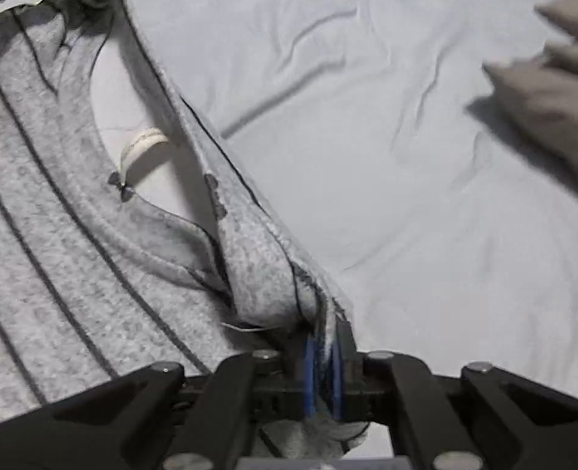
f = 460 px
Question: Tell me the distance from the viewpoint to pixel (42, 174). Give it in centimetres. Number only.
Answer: 19.7

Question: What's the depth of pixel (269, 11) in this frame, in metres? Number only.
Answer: 0.391

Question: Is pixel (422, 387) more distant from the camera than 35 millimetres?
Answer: Yes.

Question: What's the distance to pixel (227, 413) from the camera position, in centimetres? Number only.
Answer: 7.3

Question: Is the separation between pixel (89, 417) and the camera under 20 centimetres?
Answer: Yes.

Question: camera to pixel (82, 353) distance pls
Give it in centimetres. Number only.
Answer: 15.9

